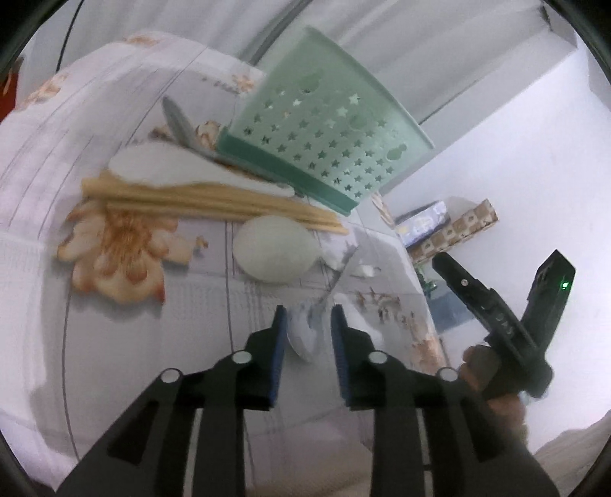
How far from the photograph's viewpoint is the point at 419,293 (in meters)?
0.33

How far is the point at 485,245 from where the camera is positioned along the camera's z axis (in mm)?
1356

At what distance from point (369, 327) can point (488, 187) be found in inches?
72.29

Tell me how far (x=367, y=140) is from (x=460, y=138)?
1.31 m

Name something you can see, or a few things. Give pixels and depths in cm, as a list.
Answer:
- chopsticks (213,198): 16.9 cm
- white spoon (275,248): 18.7 cm
- green holder (325,126): 20.3 cm

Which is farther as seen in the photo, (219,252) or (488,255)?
(488,255)

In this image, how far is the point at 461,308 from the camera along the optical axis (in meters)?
1.29

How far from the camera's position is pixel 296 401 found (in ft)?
0.43

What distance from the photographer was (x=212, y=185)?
174 mm

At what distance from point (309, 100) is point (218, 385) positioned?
0.713 feet

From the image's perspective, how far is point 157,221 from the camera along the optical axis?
128 millimetres

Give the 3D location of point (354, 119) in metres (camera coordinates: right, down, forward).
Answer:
(0.047, -0.134, 0.197)

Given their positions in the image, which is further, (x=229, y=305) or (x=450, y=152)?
(x=450, y=152)

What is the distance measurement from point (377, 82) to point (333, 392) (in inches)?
10.29

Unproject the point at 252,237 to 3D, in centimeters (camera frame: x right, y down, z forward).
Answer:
(-4.0, -1.5, 17.7)

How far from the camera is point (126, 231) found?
111 millimetres

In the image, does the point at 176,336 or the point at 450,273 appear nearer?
the point at 176,336

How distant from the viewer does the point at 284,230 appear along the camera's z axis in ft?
0.67
